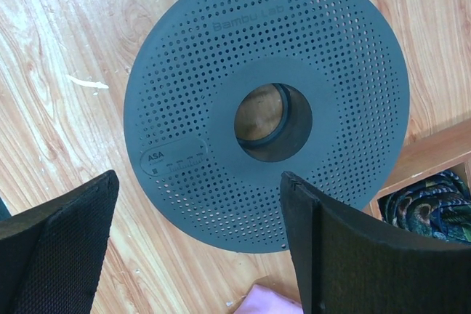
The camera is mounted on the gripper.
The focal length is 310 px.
[request] If the robot picked up the grey spool and set it down at the pink cloth @ <259, 299>, would the object move farther from the camera or closer to the camera?
[reply] farther
[request] Looking across the image horizontally, which side of the gripper fingers is the pink cloth @ <259, 299> on?
[reply] right
[request] which way should the gripper go, right or left, to line up with the grey spool?
[reply] right
[request] Tell me whether the pink cloth @ <259, 299> needs to go down or up in the image to reach the grey spool.
[reply] up
